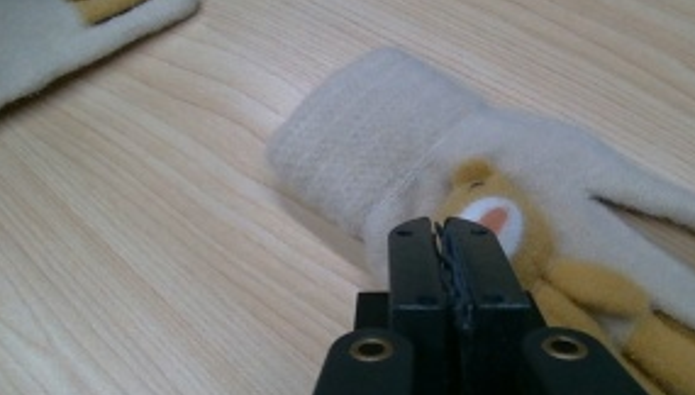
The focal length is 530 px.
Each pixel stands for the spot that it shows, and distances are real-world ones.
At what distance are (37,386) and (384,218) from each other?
0.13 m

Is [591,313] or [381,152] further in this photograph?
[381,152]

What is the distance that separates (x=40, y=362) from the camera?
18.9cm

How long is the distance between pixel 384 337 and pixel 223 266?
134 millimetres

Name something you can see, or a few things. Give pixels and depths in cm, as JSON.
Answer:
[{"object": "cream bear-faced glove", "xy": [559, 210], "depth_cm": 17.0}]

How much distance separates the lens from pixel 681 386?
0.14 metres

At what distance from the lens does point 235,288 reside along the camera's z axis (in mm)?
191

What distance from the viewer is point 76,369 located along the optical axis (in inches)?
7.29

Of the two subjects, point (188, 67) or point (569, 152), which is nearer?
point (569, 152)

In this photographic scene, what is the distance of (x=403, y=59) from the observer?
207 millimetres

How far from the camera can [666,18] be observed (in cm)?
21.8

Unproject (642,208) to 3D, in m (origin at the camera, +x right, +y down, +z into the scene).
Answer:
(0.100, 0.004, 0.172)

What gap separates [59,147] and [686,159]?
25.1 centimetres

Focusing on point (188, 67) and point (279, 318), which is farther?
point (188, 67)

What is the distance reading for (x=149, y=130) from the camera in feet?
0.76

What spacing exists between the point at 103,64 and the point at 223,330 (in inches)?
5.66

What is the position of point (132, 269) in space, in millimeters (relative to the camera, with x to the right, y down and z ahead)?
(-78, 27, 201)

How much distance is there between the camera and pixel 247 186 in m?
0.21
